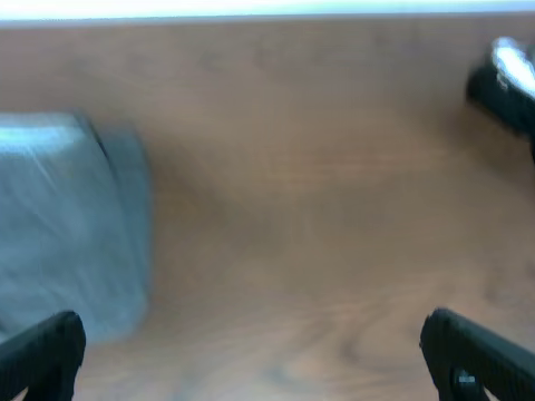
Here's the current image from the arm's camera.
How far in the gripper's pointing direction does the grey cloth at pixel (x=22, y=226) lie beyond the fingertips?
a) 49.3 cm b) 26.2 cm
b
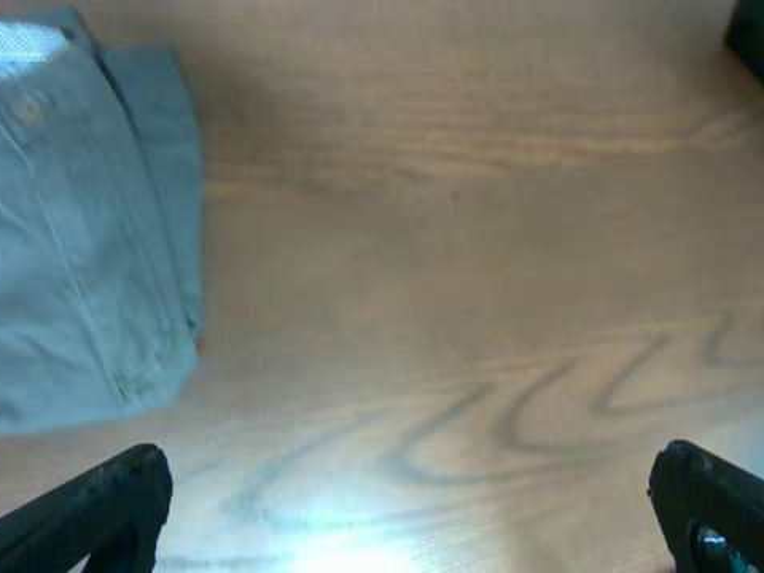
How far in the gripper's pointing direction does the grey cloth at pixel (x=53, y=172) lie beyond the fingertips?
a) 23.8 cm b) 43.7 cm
a
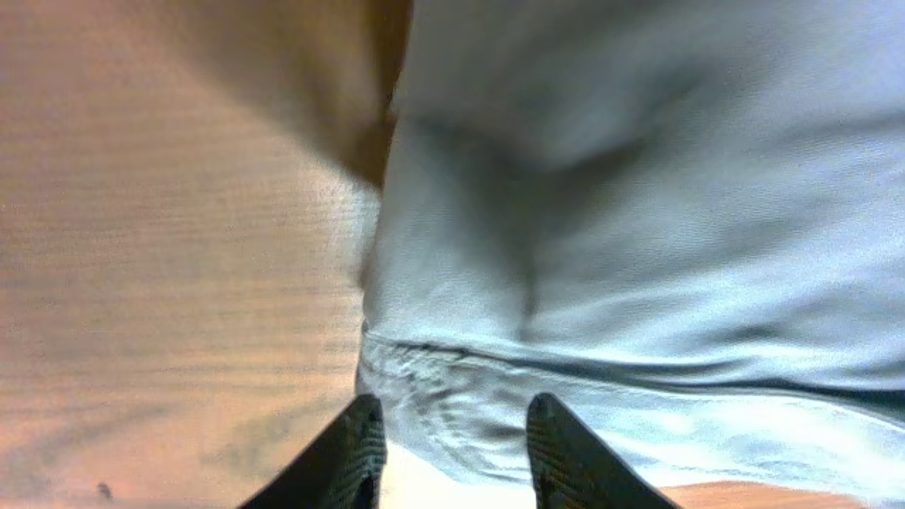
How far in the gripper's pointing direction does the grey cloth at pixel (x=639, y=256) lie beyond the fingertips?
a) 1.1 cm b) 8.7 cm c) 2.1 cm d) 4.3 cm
d
